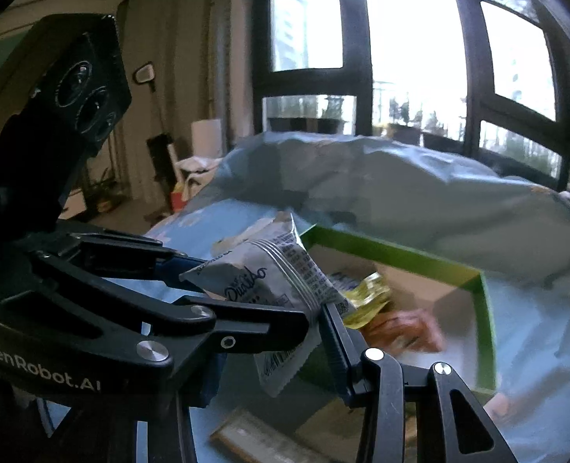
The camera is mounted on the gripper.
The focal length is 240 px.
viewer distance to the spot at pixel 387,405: 49 millimeters
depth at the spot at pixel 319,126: 1283 millimeters
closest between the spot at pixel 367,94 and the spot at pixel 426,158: the spot at pixel 426,158
